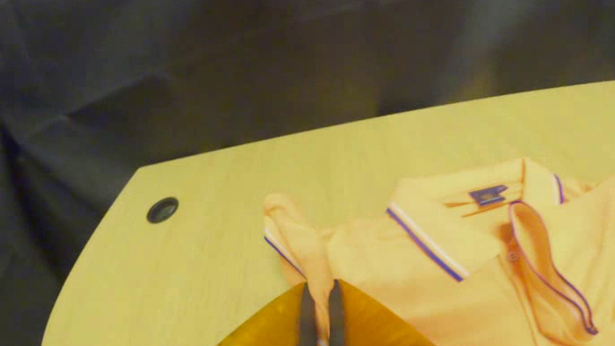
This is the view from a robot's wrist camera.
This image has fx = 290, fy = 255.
the wooden bench at 208,268 depth estimate:
26 centimeters
dist the wooden bench at 208,268 to the orange shirt at 504,286:
25 centimeters
farther object (the collar at 459,223 | pixel 341,97):
Pixel 341,97
pixel 275,77 depth from viewpoint:
41 centimeters
depth reading for pixel 420,326:
13 centimeters
depth at pixel 490,38:
34 centimeters
line length pixel 275,77 to pixel 490,38:
36 centimeters
